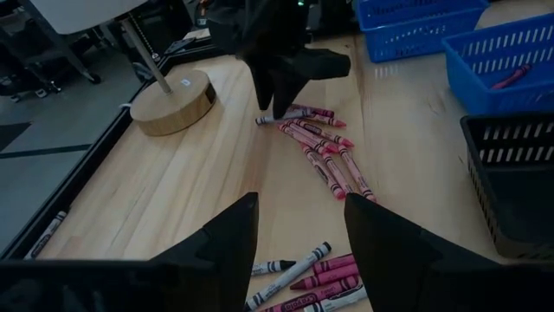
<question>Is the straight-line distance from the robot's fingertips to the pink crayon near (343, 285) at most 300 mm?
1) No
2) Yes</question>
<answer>2</answer>
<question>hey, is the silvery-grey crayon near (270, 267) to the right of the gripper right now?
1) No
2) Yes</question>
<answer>1</answer>
